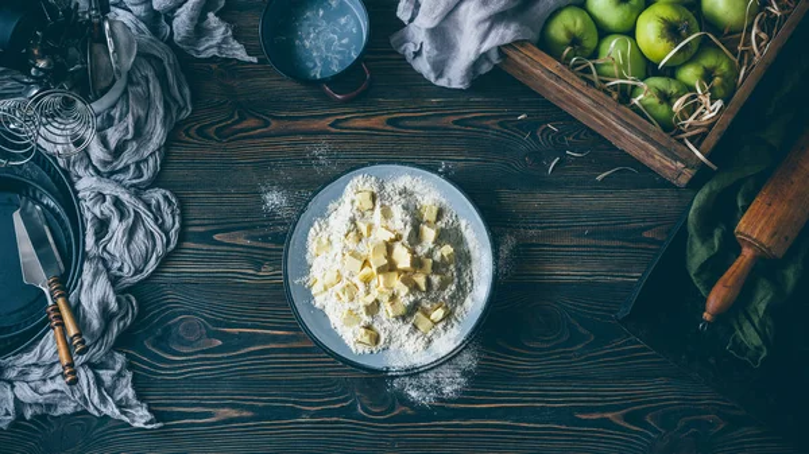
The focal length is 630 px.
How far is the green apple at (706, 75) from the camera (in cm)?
120.3
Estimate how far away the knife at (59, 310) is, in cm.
124.6
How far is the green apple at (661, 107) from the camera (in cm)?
119.6
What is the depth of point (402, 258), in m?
1.19
